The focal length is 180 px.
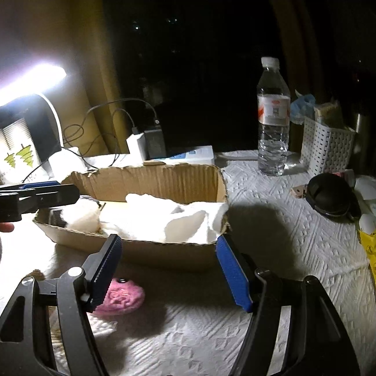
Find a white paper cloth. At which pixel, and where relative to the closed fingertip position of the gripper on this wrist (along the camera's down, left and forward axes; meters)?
(172,217), offset (-0.007, 0.004, 0.049)

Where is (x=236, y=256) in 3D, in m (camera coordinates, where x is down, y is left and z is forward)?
(0.038, -0.028, 0.091)

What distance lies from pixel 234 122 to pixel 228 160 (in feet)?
0.87

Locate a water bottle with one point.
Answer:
(273, 121)

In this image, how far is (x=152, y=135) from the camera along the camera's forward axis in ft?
1.14

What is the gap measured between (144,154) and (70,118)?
33.1 cm

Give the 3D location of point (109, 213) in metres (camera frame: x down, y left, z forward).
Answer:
(0.033, 0.100, 0.211)

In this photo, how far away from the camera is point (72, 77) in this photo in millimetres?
387

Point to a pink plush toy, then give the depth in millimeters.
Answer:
[121,296], 136 millimeters

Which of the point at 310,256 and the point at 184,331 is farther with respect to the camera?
the point at 310,256

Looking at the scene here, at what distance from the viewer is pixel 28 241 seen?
22.1 cm

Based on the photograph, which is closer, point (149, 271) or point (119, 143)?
point (149, 271)

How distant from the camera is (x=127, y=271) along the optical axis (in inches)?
7.52

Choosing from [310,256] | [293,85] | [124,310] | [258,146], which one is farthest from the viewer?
[293,85]

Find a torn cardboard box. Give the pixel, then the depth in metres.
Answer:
[160,179], 0.262 metres

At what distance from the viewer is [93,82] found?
1.425ft

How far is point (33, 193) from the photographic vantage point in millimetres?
101

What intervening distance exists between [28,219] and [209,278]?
1.263ft

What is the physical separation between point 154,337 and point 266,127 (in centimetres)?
34.3

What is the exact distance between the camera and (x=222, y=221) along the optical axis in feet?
0.53

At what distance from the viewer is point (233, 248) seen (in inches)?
3.92
